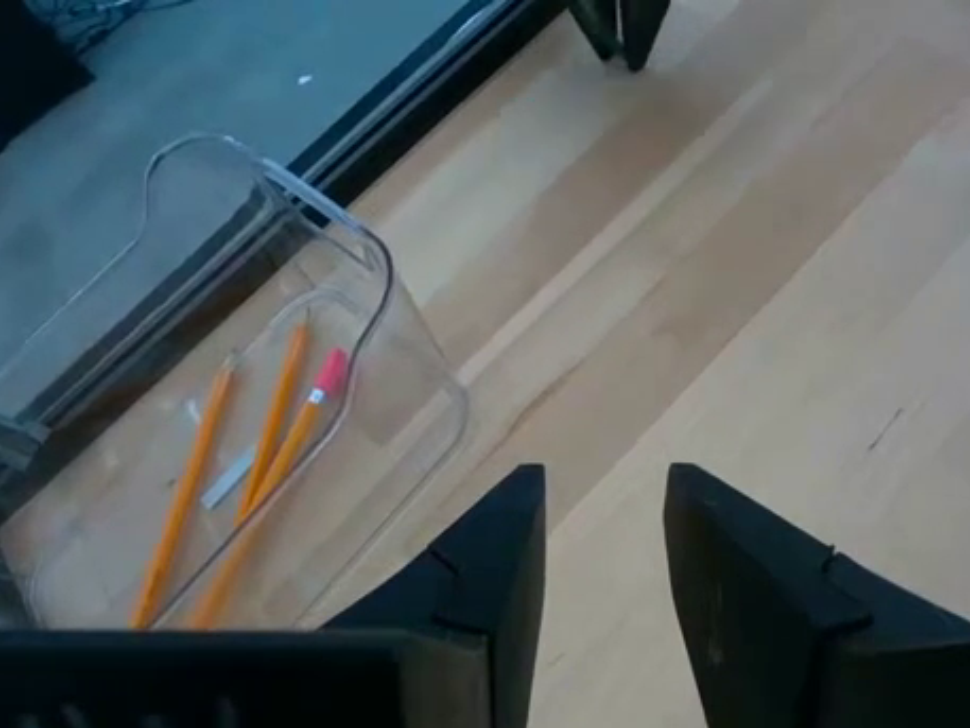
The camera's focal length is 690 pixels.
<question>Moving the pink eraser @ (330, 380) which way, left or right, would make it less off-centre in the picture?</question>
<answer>Right</answer>
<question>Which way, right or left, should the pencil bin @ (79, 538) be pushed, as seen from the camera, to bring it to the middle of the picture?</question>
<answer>Right</answer>
